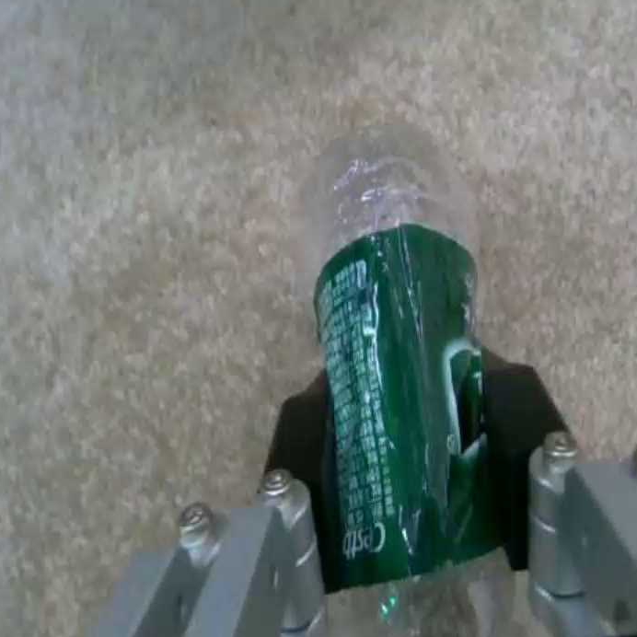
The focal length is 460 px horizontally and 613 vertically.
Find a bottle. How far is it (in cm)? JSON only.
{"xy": [388, 264], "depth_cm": 9.9}
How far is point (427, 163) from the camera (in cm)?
11.9
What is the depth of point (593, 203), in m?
0.177
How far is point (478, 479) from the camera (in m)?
0.093
